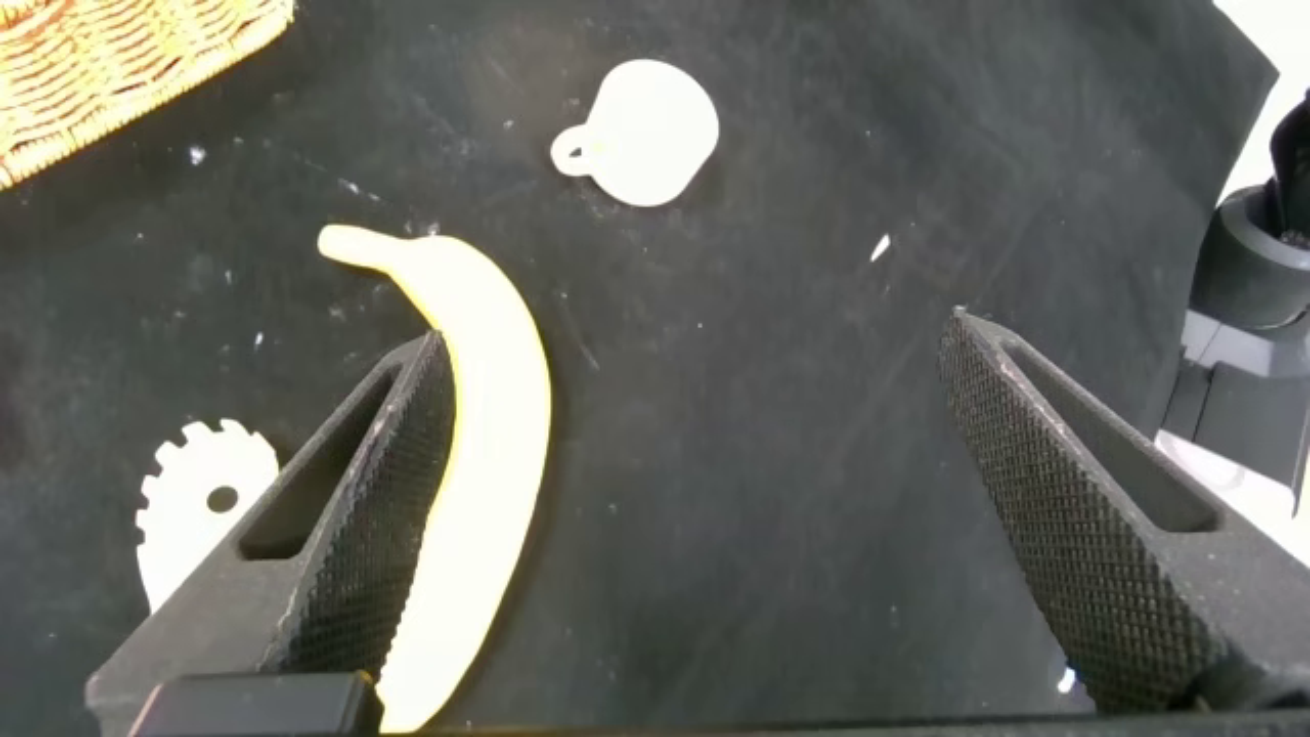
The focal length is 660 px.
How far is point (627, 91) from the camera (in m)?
0.286
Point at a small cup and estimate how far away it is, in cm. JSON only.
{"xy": [643, 142], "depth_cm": 28.1}
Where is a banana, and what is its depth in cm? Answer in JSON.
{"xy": [461, 293], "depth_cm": 24.6}
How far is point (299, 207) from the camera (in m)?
0.261
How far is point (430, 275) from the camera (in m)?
0.246
